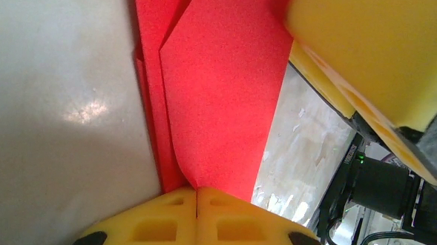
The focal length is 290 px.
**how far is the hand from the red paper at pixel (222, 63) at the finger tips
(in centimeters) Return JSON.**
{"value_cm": 4.5}

